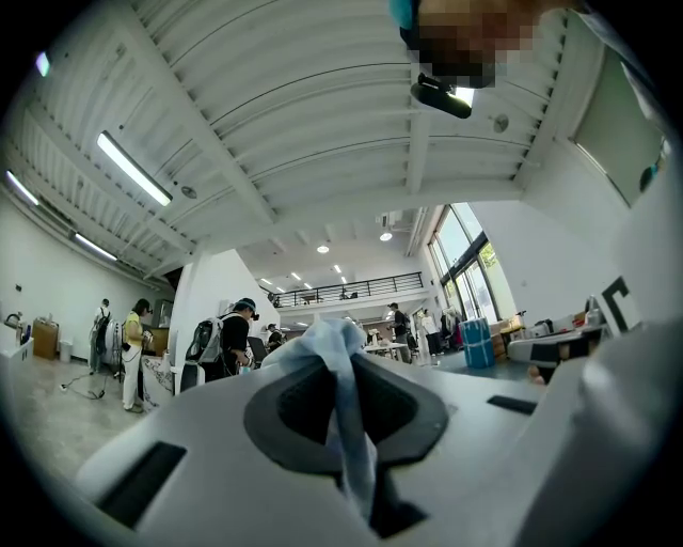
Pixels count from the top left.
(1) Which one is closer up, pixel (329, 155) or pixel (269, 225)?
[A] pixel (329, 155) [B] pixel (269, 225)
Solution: A
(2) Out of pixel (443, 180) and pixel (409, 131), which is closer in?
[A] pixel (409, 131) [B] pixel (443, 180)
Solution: A
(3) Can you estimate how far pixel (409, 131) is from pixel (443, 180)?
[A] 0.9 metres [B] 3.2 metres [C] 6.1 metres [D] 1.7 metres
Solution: A
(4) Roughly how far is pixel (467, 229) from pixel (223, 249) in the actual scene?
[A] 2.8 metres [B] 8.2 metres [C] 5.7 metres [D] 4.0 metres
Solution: C
